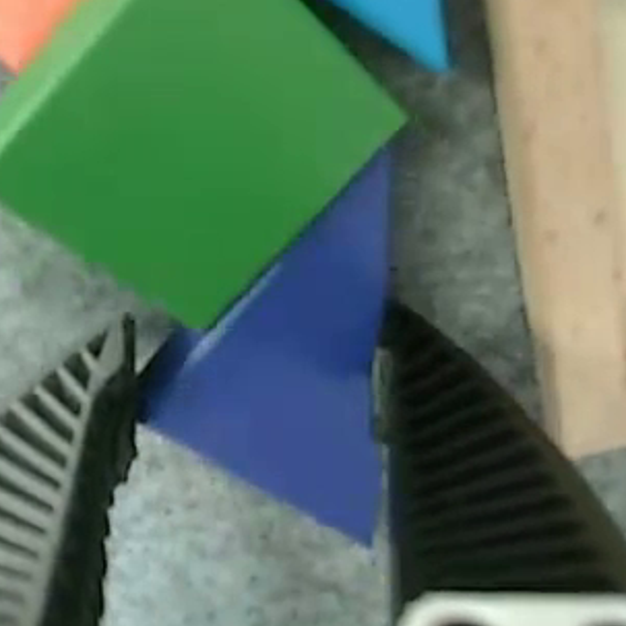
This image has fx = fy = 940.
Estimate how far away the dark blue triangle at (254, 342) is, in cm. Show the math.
Real size ≈ 2.5 cm
Edge pixels: (174, 340), (375, 347)
Size in the image = √((375 - 174)² + (347 - 340)²) = 201 px
Distance = focal length × real size / size in the image = 940 × 2.5 / 201 = 11.7 cm
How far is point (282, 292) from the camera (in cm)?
11.1
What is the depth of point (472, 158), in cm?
11.5
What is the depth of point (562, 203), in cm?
10.7
